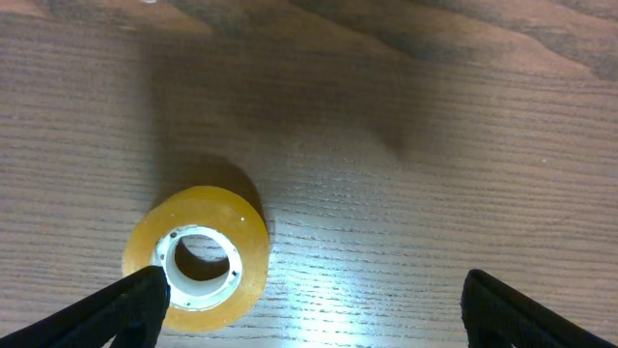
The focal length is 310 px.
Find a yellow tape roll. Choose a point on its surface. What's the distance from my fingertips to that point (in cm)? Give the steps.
Where the fingertips would meet: pixel (309, 285), depth ≈ 9.5 cm
Yellow tape roll: pixel (205, 209), depth ≈ 11.4 cm
Forward = object depth - fingertip depth = 11.4 - 9.5 = 1.9 cm
Right of the fingertips ≈ -3.8 cm
Down from the fingertips ≈ -2.1 cm
Straight-line distance = sqrt(forward^2 + right^2 + down^2) = sqrt(1.9^2 + (-3.8)^2 + (-2.1)^2) = 4.7 cm
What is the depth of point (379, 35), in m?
0.13
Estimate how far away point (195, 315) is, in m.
0.12
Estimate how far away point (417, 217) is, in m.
0.14
